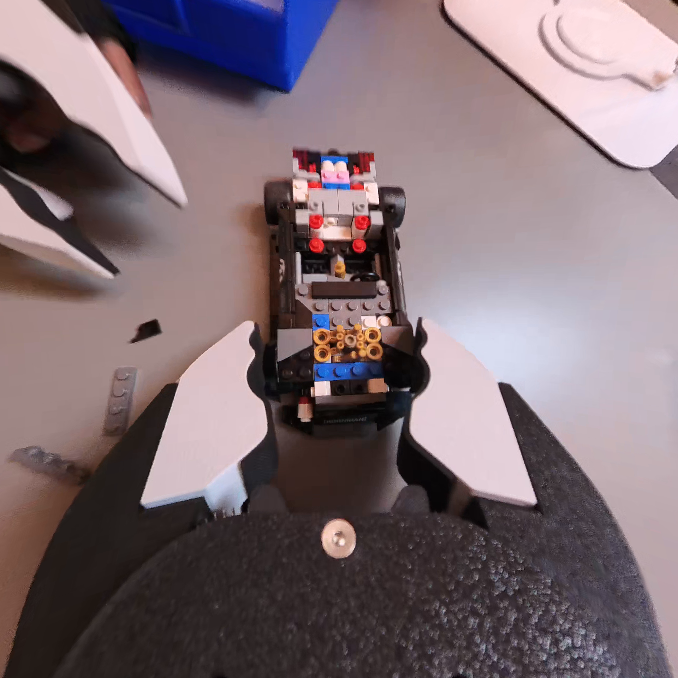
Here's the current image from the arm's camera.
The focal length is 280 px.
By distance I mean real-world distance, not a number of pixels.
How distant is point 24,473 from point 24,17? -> About 175 millimeters.
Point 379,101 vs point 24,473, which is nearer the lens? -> Point 24,473.
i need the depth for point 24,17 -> About 94 millimeters.
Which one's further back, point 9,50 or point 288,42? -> Point 288,42.
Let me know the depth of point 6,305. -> About 147 millimeters.
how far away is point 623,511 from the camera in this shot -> About 153 millimeters.
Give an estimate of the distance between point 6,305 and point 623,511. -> About 342 millimeters.
